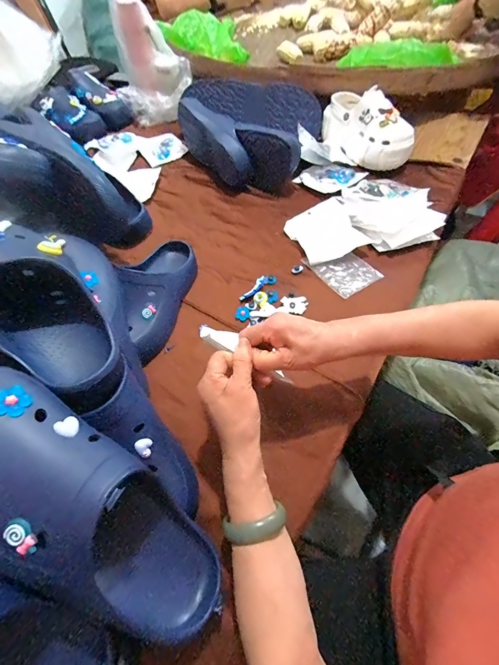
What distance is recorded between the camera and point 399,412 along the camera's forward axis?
56.7cm

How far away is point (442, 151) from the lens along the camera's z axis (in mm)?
784

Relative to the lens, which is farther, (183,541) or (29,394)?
(183,541)

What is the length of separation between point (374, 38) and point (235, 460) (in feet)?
4.327

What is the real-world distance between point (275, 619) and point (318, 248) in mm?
527

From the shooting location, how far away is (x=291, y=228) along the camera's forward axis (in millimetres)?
636

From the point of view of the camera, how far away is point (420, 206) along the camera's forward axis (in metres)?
0.612

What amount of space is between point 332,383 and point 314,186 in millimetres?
483

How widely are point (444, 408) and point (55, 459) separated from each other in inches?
31.06

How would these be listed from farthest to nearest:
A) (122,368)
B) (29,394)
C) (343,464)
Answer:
(343,464) → (122,368) → (29,394)

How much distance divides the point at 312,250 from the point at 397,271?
0.525 ft

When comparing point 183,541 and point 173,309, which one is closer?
point 183,541

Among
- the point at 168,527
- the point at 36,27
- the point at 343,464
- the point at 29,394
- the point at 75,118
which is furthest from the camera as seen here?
the point at 75,118

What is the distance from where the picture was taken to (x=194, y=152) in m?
0.822

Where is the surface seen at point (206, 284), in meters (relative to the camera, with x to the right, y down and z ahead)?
(-0.079, -0.088, 0.581)

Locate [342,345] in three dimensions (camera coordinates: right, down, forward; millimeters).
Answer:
(100, 14, 343)

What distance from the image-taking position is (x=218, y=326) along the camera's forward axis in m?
0.526

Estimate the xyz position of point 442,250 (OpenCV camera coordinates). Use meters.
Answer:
(0.581, -0.248, 0.962)

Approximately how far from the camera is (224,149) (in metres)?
0.697

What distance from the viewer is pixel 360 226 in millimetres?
599

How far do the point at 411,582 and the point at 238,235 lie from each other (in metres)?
0.599

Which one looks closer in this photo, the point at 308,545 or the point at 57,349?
the point at 57,349

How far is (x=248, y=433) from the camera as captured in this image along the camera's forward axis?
0.320m
